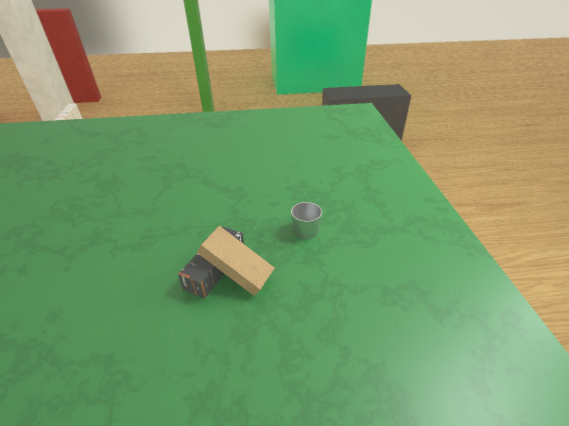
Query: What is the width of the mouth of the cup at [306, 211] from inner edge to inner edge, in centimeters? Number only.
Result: 4
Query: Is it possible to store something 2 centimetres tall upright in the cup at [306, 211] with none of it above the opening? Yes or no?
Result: yes
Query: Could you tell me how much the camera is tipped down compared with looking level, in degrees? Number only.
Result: 39
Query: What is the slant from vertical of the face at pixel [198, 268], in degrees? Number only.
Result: 90
